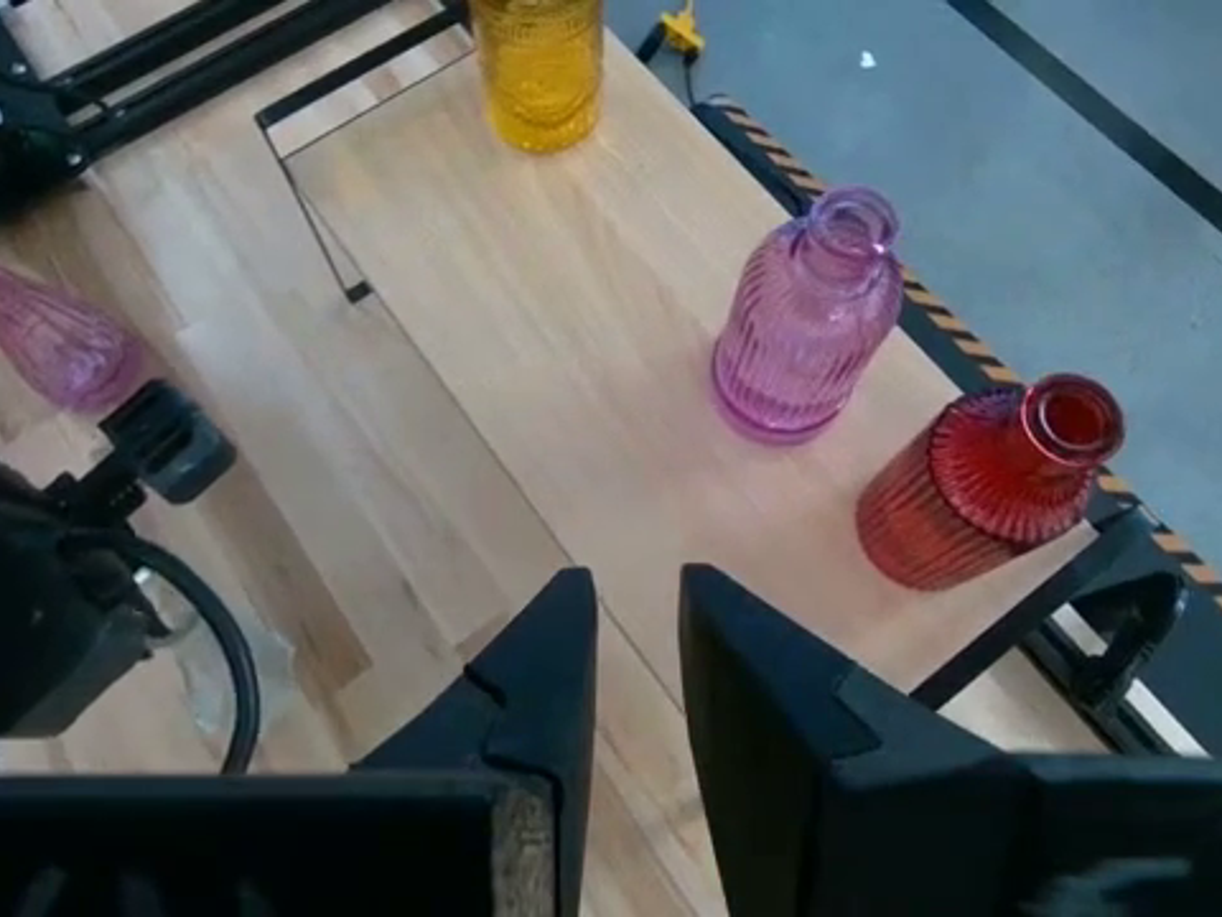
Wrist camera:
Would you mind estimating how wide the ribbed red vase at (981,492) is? The ribbed red vase at (981,492): about 5.6 cm.
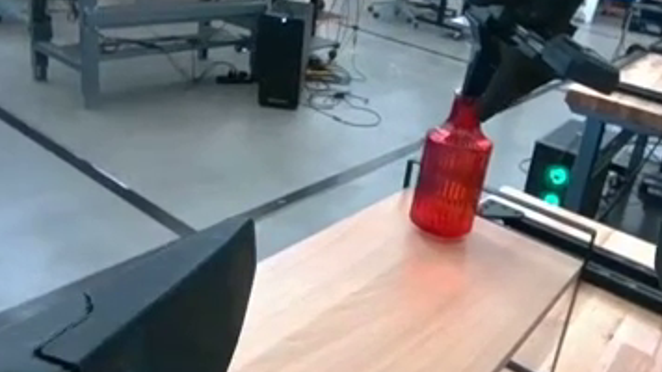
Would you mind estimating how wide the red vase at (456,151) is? The red vase at (456,151): about 5.7 cm.
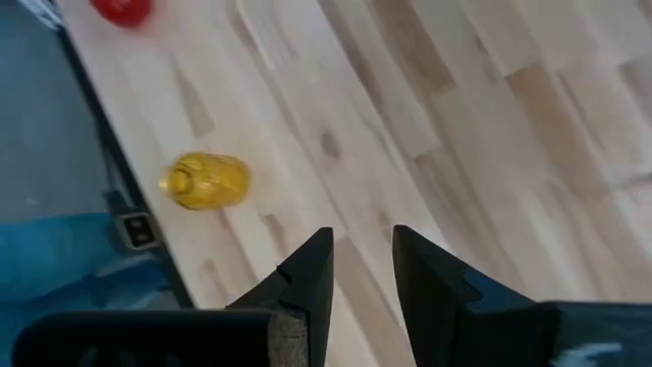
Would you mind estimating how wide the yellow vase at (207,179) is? The yellow vase at (207,179): about 5.7 cm.
